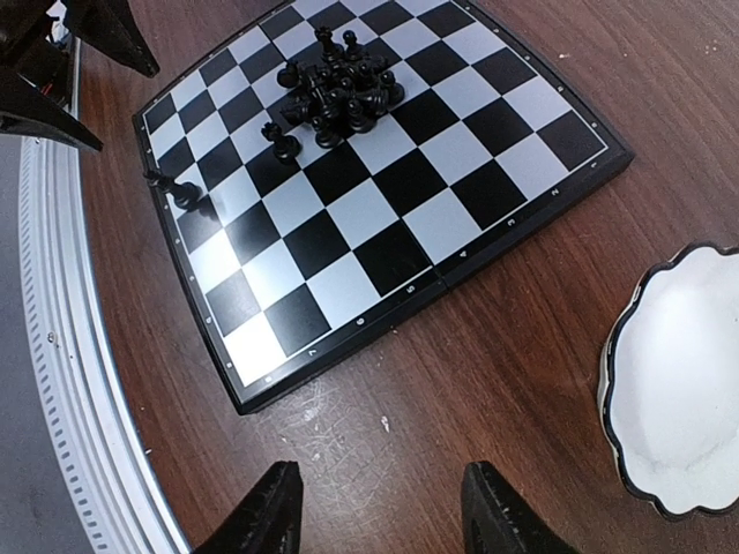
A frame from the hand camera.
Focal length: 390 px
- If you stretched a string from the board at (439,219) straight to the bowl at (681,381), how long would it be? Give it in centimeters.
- 17.0 centimeters
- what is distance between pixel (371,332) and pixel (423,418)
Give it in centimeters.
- 5.6 centimeters
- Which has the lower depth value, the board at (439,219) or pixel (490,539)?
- Pixel (490,539)
